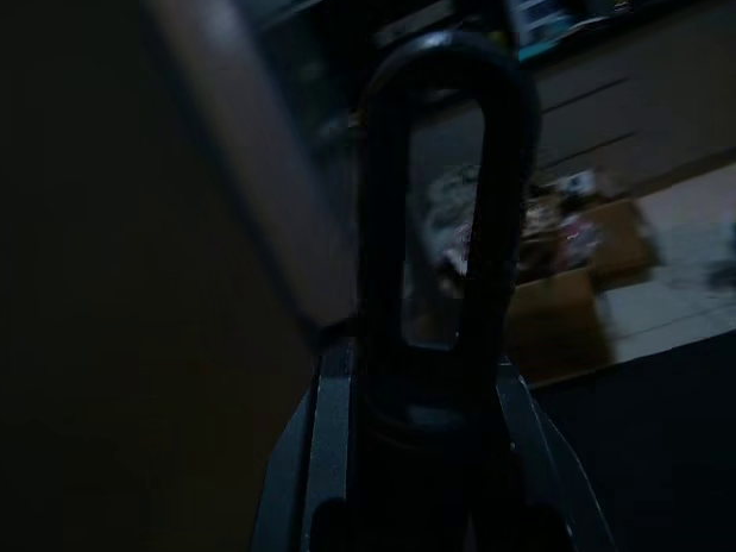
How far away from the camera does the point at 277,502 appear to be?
65mm

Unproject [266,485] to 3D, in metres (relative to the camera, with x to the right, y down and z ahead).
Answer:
(-0.014, 0.029, 0.067)

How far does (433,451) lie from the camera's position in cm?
7.4

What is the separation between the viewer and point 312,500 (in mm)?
65

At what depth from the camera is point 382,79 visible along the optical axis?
0.215 ft

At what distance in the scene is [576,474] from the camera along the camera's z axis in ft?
0.224

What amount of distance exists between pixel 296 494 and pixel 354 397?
1.7 centimetres

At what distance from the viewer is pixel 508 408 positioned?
7.6 cm

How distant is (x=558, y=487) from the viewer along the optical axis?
6.6 cm

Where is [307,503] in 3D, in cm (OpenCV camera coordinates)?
(-0.8, 3.0, 6.5)

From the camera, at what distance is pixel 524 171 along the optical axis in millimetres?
67

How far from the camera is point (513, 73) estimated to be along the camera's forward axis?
64 mm

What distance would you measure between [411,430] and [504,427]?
14 mm

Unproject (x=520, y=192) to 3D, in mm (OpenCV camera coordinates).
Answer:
(21, -12, 67)
